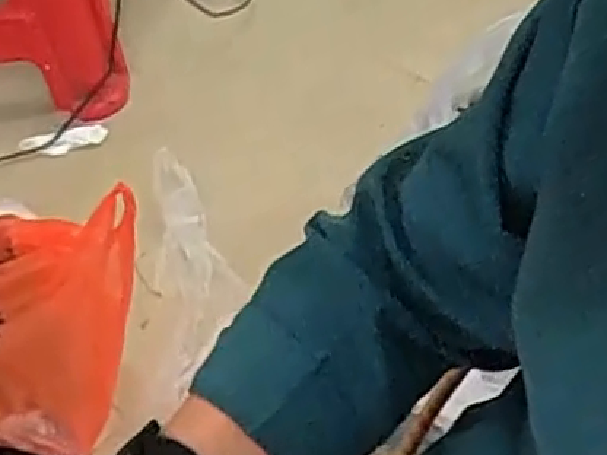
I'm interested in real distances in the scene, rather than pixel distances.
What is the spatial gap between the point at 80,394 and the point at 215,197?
537 millimetres

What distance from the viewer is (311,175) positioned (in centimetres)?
130.6

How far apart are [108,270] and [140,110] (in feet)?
1.760

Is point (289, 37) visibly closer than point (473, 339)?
No

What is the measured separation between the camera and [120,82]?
117.2cm

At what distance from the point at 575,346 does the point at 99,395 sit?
1.783 ft

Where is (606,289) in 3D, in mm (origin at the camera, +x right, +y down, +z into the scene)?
(88, 18, 267)

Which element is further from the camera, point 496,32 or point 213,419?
point 496,32

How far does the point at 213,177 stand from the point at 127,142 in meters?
0.146

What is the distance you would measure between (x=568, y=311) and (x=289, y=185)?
1031mm

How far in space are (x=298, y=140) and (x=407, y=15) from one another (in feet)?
0.844

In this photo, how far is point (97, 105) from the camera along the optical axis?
116.1 cm

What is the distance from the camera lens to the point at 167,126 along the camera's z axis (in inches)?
47.07

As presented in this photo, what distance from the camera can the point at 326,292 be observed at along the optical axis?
387 millimetres

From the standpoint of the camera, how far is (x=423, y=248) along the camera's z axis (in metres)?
0.375

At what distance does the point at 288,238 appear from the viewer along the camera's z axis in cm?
130.4

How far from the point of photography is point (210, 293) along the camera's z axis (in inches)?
39.44

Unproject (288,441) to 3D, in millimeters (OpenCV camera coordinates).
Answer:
(-7, 89, 378)

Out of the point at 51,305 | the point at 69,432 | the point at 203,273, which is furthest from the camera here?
the point at 203,273

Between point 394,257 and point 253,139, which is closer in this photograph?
point 394,257

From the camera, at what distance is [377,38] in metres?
1.329

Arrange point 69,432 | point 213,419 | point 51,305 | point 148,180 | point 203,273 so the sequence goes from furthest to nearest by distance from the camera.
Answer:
point 148,180 → point 203,273 → point 69,432 → point 51,305 → point 213,419

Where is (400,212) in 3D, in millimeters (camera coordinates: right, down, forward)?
(41, -7, 379)
